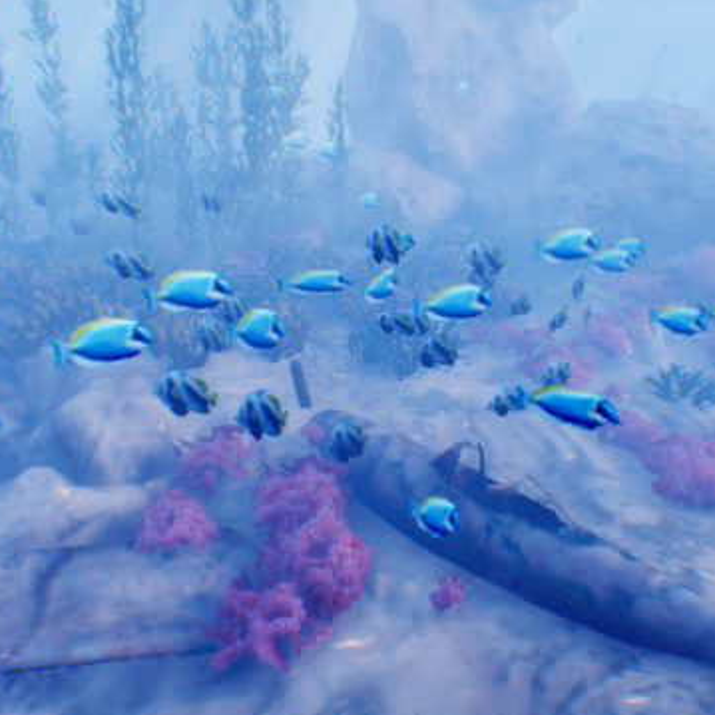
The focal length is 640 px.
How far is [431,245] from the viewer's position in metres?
18.2

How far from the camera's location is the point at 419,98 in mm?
20107

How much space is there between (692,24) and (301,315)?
65.1 m

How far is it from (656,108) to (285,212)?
13295 mm

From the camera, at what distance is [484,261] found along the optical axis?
9.86m

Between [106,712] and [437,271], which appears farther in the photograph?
[437,271]

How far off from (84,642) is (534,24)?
24.4 meters

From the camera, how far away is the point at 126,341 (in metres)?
5.48

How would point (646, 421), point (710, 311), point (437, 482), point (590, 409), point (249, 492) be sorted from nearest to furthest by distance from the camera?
1. point (590, 409)
2. point (710, 311)
3. point (437, 482)
4. point (249, 492)
5. point (646, 421)

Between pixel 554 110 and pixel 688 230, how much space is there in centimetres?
814

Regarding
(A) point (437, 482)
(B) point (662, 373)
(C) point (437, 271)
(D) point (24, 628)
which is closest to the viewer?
(D) point (24, 628)

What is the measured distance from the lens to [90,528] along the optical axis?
8.84 m

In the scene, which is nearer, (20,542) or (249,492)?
(20,542)

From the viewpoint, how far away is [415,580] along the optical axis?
7.63 metres

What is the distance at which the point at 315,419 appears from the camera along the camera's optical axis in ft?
37.3

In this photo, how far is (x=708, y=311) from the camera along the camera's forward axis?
20.0ft

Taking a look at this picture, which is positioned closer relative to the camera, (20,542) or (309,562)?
(309,562)

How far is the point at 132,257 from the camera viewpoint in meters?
8.63

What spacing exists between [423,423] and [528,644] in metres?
5.57

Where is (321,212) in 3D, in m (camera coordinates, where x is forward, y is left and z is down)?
(21.98, 1.12, -5.05)

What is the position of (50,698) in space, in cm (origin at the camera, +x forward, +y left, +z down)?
(718, 312, 351)

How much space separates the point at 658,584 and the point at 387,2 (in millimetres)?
19459

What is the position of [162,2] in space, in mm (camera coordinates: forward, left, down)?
(35778, 10561, -19649)
